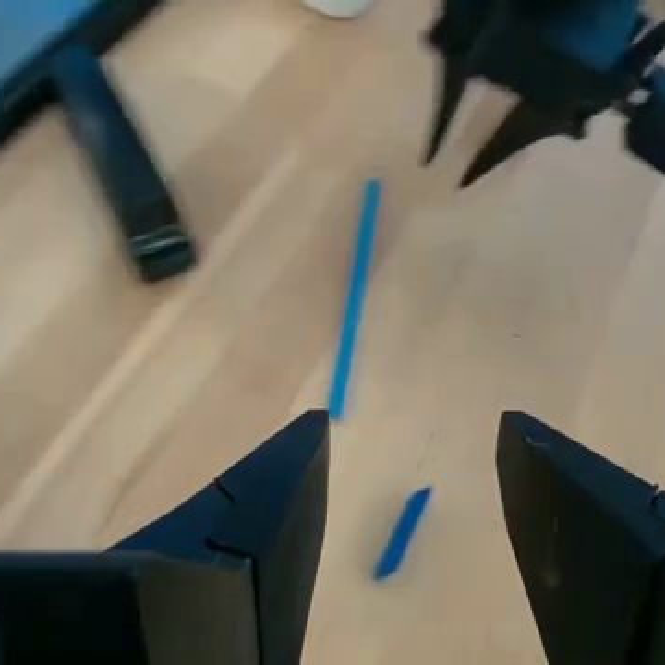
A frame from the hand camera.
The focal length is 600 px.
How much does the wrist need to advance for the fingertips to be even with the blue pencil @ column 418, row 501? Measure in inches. about 6.3 inches
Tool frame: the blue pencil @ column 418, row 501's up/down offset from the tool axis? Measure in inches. 4.9 inches down
